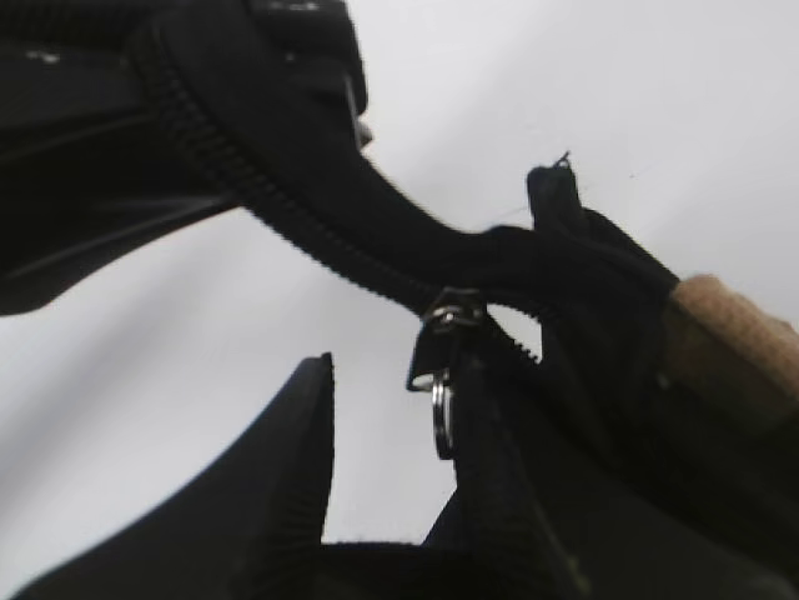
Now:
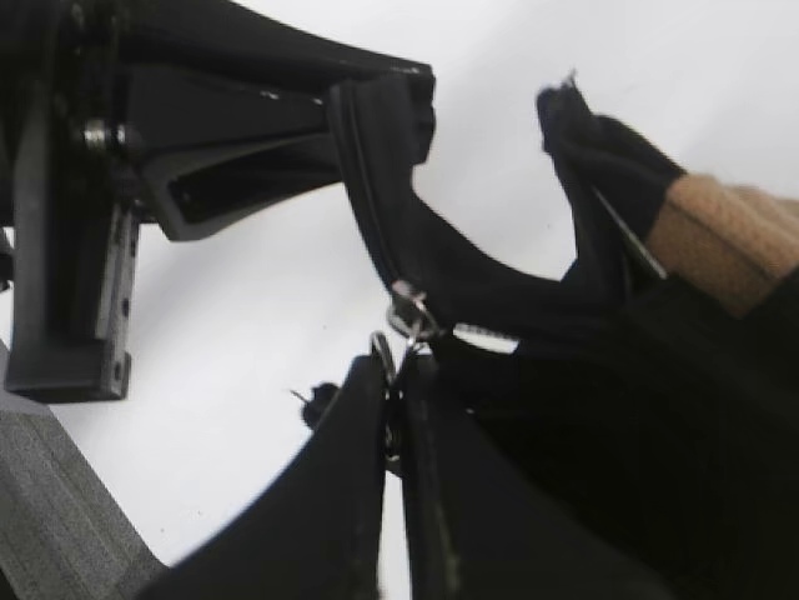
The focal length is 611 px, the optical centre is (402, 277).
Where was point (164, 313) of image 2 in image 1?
[84, 394]
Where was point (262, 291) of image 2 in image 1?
[198, 373]
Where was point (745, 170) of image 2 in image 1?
[720, 259]
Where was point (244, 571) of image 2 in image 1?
on the gripper
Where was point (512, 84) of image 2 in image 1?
[476, 160]
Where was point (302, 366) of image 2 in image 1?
hidden
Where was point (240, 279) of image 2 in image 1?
[174, 358]
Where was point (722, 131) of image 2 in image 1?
[694, 218]
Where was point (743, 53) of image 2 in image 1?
[712, 139]
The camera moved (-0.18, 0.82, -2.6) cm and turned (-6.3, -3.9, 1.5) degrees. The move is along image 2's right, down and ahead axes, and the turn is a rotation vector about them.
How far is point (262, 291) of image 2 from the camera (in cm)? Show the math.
Same point in image 1: (198, 373)
Lens distortion: small
Corrected for the turn = (198, 373) rotated by (6.3, 3.9, -1.5) degrees = (247, 308)
Shift in y = 308 - 291 = 17 px
Pixels from centre = 308 - 277 = 31 px
Depth = (focal length · move down - pixels from centre · move ahead) / shift = (611 · 0.82 - 31 · (-2.6)) / 17 = (501.02 - (-80.6)) / 17 = 581.62 / 17 = 34.2 cm
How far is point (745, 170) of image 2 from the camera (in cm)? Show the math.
Same point in image 1: (720, 259)
Lens distortion: small
Corrected for the turn = (720, 259) rotated by (6.3, 3.9, -1.5) degrees = (777, 180)
Shift in x = 777 - 745 = 32 px
Pixels from centre = 777 - 402 = 375 px
Depth = (focal length · move right - pixels from centre · move ahead) / shift = (611 · (-0.18) - 375 · (-2.6)) / 32 = (-109.98 - (-975)) / 32 = 865.02 / 32 = 27.0 cm
